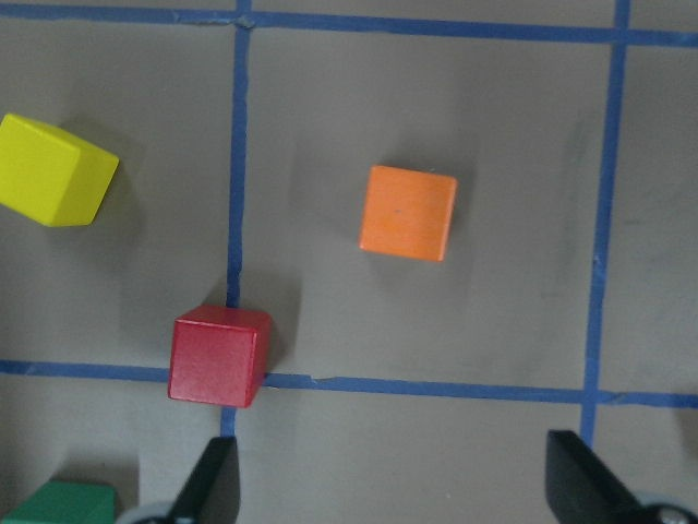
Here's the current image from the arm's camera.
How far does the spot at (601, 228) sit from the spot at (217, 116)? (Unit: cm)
Measured in 3D, the distance from the spot at (217, 116) to the spot at (601, 228) is 26.5 centimeters.
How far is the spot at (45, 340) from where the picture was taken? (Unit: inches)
Relative to the camera, the spot at (45, 340) sits at a depth of 13.8 inches.
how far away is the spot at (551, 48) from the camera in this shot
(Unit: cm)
The estimated depth of the spot at (551, 48) from the camera is 32.7 centimeters.
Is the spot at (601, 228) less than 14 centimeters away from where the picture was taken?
no
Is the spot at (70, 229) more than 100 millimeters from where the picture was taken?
yes
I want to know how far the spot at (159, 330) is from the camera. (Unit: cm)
Along the camera's viewing axis, the spot at (159, 330) is 34.9 centimeters out.
